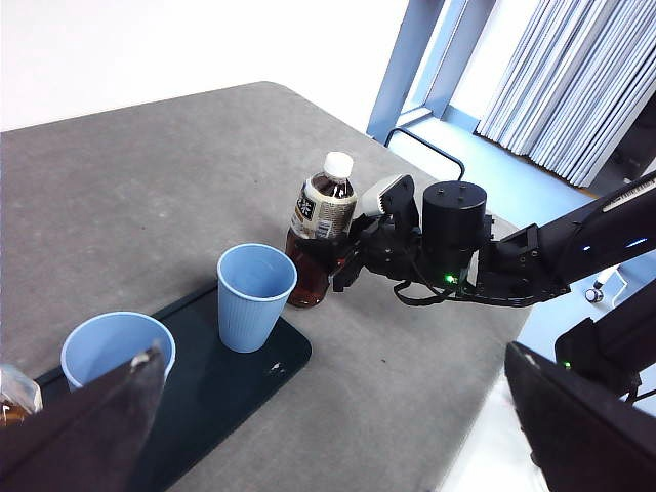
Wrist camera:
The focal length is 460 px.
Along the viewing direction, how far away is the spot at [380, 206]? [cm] 52.2 cm
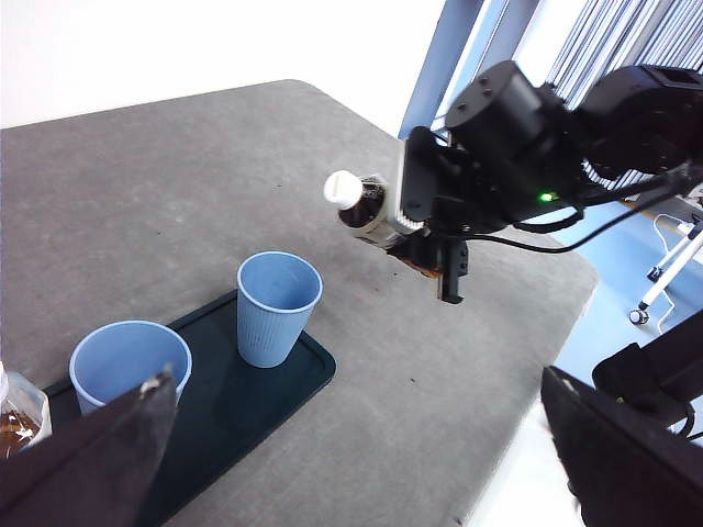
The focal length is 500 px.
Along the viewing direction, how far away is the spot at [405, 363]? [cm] 62.0 cm
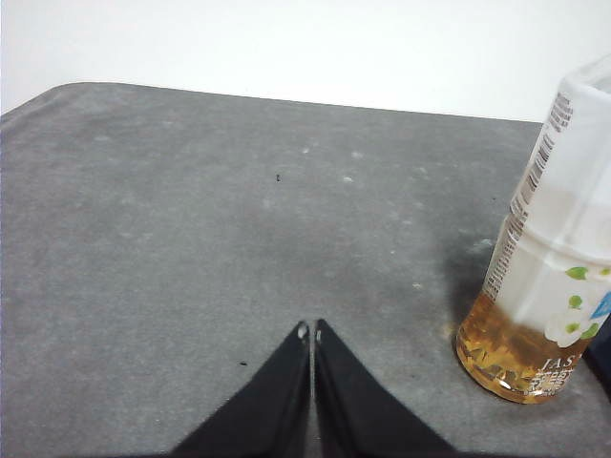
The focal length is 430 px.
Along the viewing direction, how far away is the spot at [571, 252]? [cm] 19.6 cm
